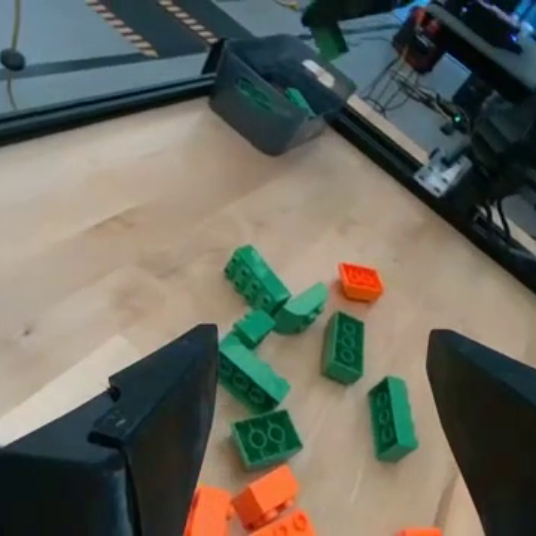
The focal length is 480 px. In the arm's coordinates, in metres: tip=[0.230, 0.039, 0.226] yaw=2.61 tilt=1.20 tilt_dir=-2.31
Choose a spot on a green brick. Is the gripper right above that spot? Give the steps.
Green brick: pixel (392, 426)
Going straight down, the gripper lands: below the picture
Gap right in the picture ≈ 0.203 m
Gap up in the picture ≈ 0.132 m
Picture right, in the arm's axes = (cos(yaw), sin(yaw)) = (cos(2.61), sin(2.61)) = (-0.862, 0.507)
Picture up, in the arm's axes = (-sin(yaw), cos(yaw)) = (-0.507, -0.862)
Move = gap right · picture right + gap up · picture up = 0.203 · (-0.862, 0.507) + 0.132 · (-0.507, -0.862) = (-0.242, -0.011) m
New position = tip + move = (0.230, 0.039) + (-0.242, -0.011) = (-0.012, 0.028) m
Length of the move = √((-0.242)² + (-0.011)²) = 0.242 m
Lined up (within 0.02 m)? 0.242 ≥ 0.02, so no
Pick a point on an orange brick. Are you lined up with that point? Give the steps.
Orange brick: pixel (362, 288)
Going straight down, the gripper lands: below the picture
Gap right in the picture ≈ 0.194 m
Gap up in the picture ≈ 0.286 m
Picture right, in the arm's axes = (cos(yaw), sin(yaw)) = (cos(2.61), sin(2.61)) = (-0.862, 0.507)
Picture up, in the arm's axes = (-sin(yaw), cos(yaw)) = (-0.507, -0.862)
Move = gap right · picture right + gap up · picture up = 0.194 · (-0.862, 0.507) + 0.286 · (-0.507, -0.862) = (-0.312, -0.148) m
New position = tip + move = (0.230, 0.039) + (-0.312, -0.148) = (-0.082, -0.109) m
Length of the move = √((-0.312)² + (-0.148)²) = 0.345 m
Lined up (within 0.02 m)? 0.345 ≥ 0.02, so no
